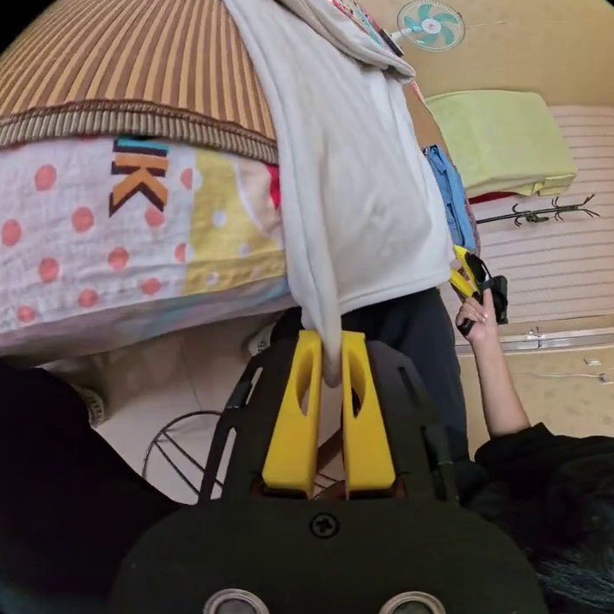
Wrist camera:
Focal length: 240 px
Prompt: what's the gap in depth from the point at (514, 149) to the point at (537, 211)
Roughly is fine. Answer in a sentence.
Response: The distance from the camera to the point at (537, 211) exceeds that to the point at (514, 149) by 18 cm.

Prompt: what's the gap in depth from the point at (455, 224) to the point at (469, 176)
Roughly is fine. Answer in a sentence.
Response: The distance from the camera to the point at (469, 176) exceeds that to the point at (455, 224) by 85 cm.

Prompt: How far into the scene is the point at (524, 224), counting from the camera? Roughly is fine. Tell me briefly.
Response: The point at (524, 224) sits 153 cm from the camera.

